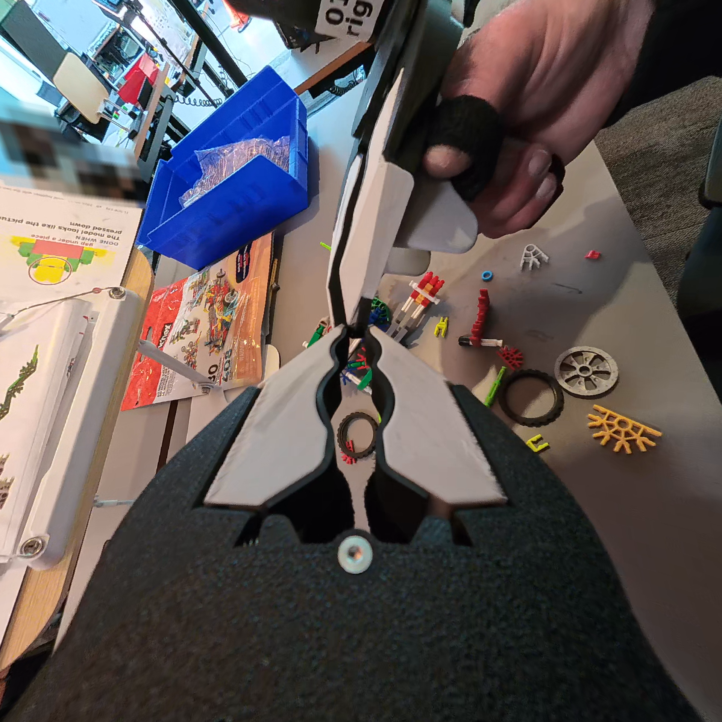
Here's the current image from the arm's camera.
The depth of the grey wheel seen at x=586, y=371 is 23 cm.
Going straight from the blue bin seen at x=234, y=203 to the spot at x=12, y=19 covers 248 cm.
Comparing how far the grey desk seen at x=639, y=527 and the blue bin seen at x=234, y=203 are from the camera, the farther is the blue bin.
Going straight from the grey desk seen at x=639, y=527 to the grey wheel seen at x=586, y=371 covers 10 cm.
